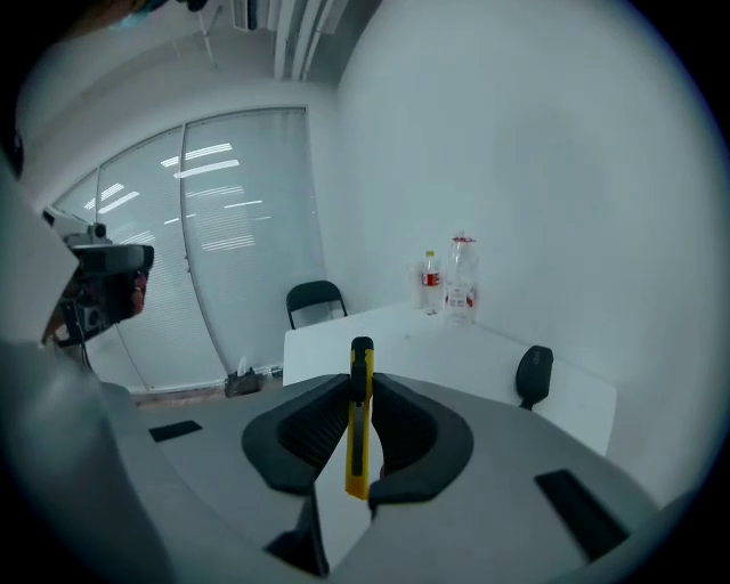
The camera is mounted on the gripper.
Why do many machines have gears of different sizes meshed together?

Gears of different sizes let a machine trade speed for turning force, or the other way around.

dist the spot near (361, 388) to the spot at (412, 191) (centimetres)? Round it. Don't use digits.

seventy-five centimetres

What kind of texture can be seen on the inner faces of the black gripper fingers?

Parallel ridges

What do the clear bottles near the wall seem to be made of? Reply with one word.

Plastic

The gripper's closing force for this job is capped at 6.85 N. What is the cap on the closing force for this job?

6.85 N

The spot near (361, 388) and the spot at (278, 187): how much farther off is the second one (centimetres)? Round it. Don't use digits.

one hundred ten centimetres

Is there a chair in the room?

Yes, a dark one.

